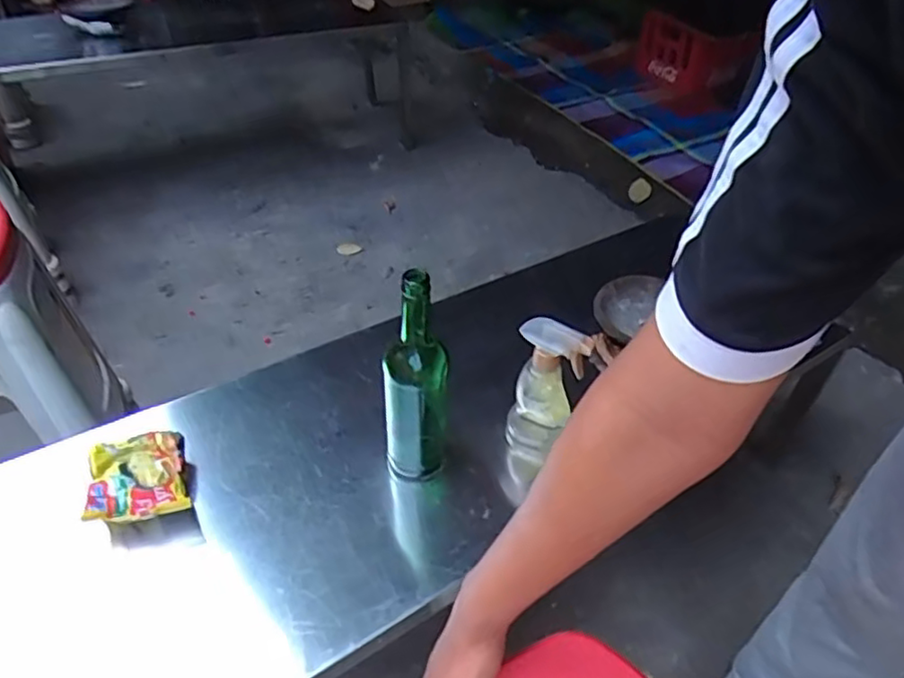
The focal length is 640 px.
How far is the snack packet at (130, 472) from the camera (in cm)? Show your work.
Opposite edges: (85, 503), (193, 503)
Real size ≈ 11.6 cm
Size in the image = 193 - 85 = 108 px
Distance = focal length × real size / size in the image = 640 × 11.6 / 108 = 68.7 cm
